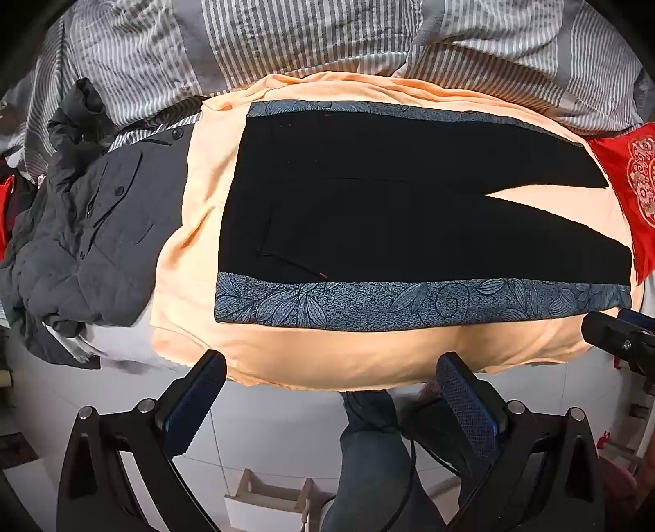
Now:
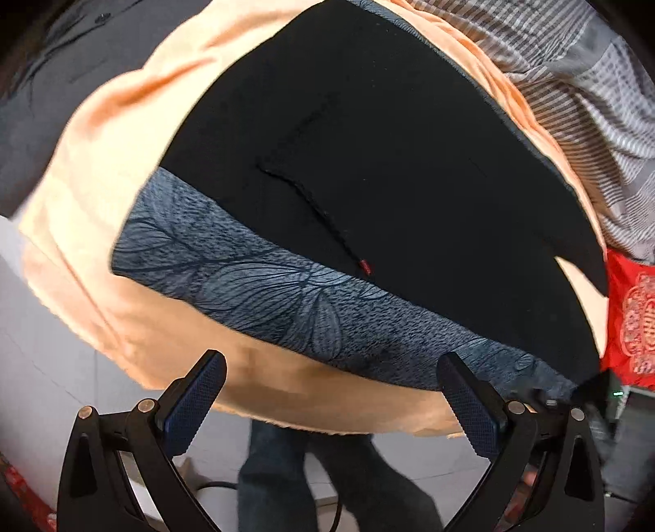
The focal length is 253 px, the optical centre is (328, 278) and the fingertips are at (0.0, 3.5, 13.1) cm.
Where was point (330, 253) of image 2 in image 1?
[304, 276]
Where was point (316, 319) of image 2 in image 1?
[308, 307]
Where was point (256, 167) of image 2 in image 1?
[258, 255]
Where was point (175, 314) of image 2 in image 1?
[251, 331]
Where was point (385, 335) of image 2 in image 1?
[345, 303]
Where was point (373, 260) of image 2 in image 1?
[326, 270]
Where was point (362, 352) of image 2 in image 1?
[336, 315]
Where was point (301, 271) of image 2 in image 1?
[295, 289]
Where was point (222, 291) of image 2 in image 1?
[265, 310]
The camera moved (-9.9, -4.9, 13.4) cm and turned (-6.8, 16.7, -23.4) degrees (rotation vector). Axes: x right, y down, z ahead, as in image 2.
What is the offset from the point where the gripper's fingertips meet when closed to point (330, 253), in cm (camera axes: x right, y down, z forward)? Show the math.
Same point in image 1: (304, 276)
Lens distortion: small
Corrected for the turn = (304, 276) rotated by (6.8, -16.7, 23.4) degrees = (236, 219)
Shift in x = 236 − 330 = -94 px
Pixels from centre = 236 − 328 = -92 px
Depth = (focal length × move right − pixels from centre × move ahead) ÷ shift = (253 × (-9.9) − (-92) × 13.4) ÷ (-94) = (-2504.7 − (-1232.8)) ÷ (-94) = -1271.9 ÷ (-94) = 13.5 cm
Right of the camera = (x − centre x) × depth ÷ focal length = (330 − 328) × 13.5 ÷ 253 = 0.1 cm
Down from the camera = (y − centre y) × depth ÷ focal length = (253 − 278) × 13.5 ÷ 253 = -1.3 cm
From the fingertips = (right, down, depth) − fingertips = (0.1, -1.3, 13.5) − (0.0, 3.5, 13.1) = (0.1, -4.8, 0.4) cm
Between the fingers? no
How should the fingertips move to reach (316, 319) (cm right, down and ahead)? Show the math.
Same point in image 1: (308, 307)
Lens distortion: small
Corrected for the turn = (308, 307) rotated by (6.8, -16.7, 23.4) degrees = (227, 252)
Shift in x = 227 − 316 = -89 px
Pixels from centre = 227 − 328 = -101 px
Depth = (focal length × move right − pixels from centre × move ahead) ÷ shift = (253 × (-9.9) − (-101) × 13.4) ÷ (-89) = (-2504.7 − (-1353.4)) ÷ (-89) = -1151.3 ÷ (-89) = 12.9 cm
Right of the camera = (x − centre x) × depth ÷ focal length = (316 − 328) × 12.9 ÷ 253 = -0.6 cm
Down from the camera = (y − centre y) × depth ÷ focal length = (319 − 278) × 12.9 ÷ 253 = 2.1 cm
From the fingertips = (right, down, depth) − fingertips = (-0.6, 2.1, 12.9) − (0.0, 3.5, 13.1) = (-0.6, -1.4, -0.2) cm
Between the fingers? maybe
